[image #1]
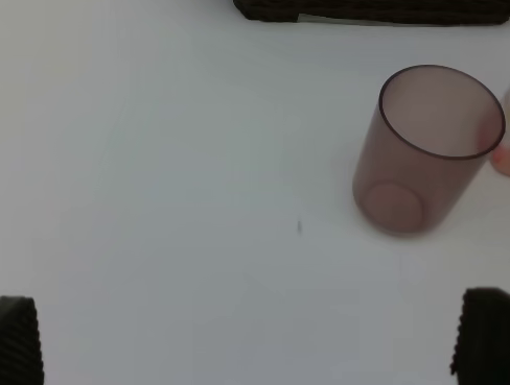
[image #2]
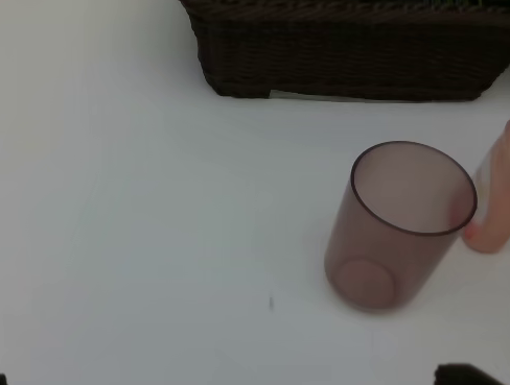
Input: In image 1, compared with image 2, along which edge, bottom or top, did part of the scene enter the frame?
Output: bottom
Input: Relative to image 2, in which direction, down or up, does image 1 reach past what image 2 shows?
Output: down
